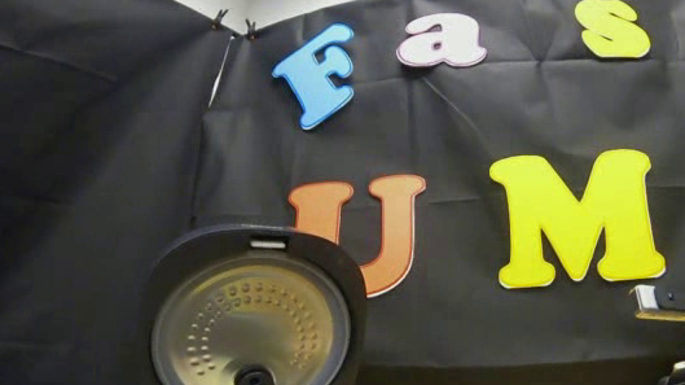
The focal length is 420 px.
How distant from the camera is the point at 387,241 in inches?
32.44

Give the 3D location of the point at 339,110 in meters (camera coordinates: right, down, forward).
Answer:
(-0.009, -0.233, 1.010)

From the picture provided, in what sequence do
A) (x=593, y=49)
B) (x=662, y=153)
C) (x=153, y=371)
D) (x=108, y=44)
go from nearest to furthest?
1. (x=153, y=371)
2. (x=662, y=153)
3. (x=593, y=49)
4. (x=108, y=44)

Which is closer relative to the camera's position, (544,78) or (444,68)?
(544,78)

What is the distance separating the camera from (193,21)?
1.15m

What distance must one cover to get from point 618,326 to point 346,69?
3.010 feet

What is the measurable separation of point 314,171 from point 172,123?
444 millimetres

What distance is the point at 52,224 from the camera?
759 millimetres

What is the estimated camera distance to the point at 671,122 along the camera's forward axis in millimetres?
639

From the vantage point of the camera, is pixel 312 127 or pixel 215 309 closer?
pixel 215 309

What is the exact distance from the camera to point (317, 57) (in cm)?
110.2

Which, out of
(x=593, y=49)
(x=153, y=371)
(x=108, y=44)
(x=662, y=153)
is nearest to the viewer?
(x=153, y=371)

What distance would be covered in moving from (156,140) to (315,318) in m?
0.84

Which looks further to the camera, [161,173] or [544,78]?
[161,173]

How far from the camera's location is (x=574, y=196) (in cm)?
68.8

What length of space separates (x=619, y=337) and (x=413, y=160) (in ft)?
1.92

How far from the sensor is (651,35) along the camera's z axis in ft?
2.31

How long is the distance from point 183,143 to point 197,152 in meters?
0.05

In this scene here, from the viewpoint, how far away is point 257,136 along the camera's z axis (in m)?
1.08

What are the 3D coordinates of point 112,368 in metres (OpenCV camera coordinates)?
(-0.535, 0.411, 0.740)

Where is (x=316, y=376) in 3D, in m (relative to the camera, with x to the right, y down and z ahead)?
(-0.031, 0.214, 0.384)

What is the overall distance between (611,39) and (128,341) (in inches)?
53.31

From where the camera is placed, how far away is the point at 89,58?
2.832 feet
